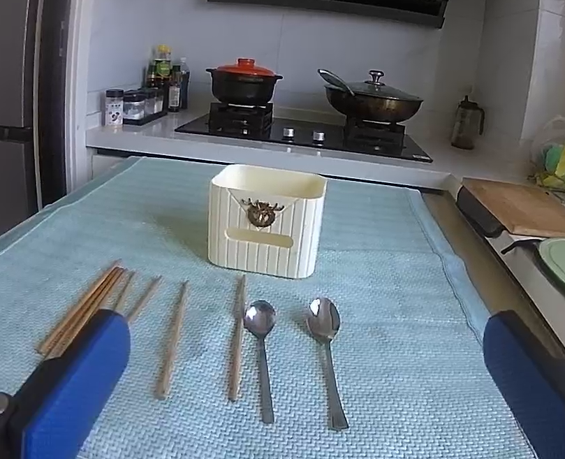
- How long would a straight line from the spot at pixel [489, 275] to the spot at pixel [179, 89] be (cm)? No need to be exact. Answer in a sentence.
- It's about 130 cm.
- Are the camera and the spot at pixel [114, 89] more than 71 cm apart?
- yes
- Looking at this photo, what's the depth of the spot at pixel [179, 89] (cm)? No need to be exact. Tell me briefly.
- 155 cm or so.
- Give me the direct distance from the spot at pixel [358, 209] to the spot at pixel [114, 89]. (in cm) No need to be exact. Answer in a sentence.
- I get 90 cm.
